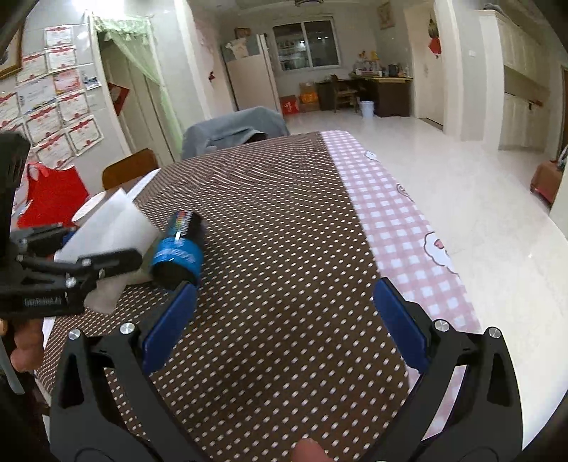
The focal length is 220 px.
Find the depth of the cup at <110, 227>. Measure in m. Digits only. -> 0.125
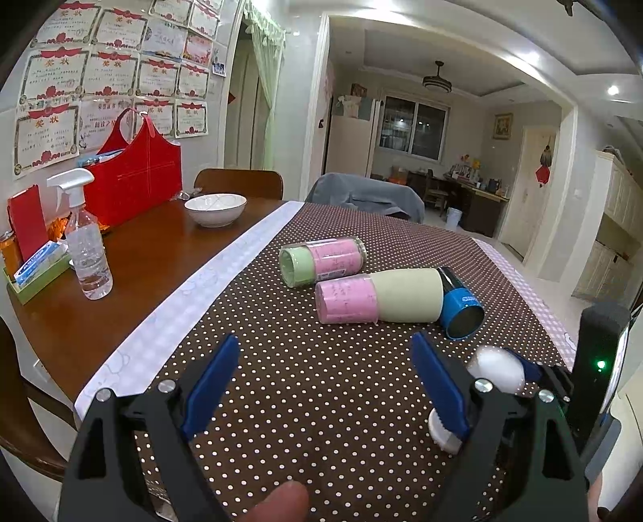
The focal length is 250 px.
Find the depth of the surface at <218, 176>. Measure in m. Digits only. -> 0.988
